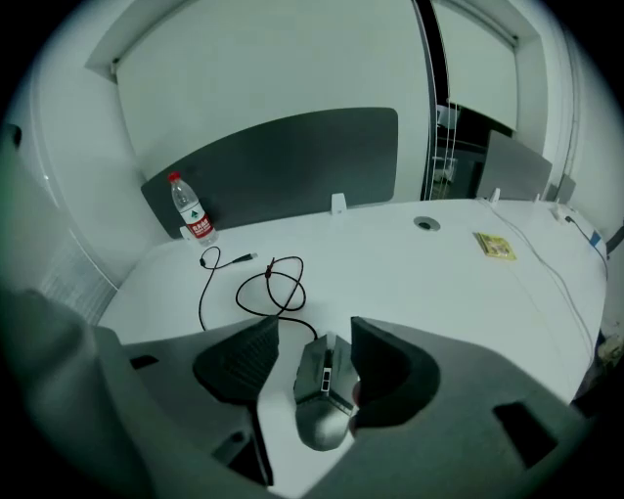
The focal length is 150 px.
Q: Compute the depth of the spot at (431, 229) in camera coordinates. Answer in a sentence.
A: The spot at (431, 229) lies at roughly 283 millimetres from the camera.
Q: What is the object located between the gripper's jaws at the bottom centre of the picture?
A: It is a computer mouse.
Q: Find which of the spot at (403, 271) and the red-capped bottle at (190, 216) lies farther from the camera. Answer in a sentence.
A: Comparing the spot at (403, 271) with the red-capped bottle at (190, 216), the object at greater depth is the red-capped bottle at (190, 216).
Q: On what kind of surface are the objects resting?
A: A white desk
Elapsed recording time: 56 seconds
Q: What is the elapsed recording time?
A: The elapsed recording time is 56 seconds.
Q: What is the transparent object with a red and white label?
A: It is a plastic bottle.
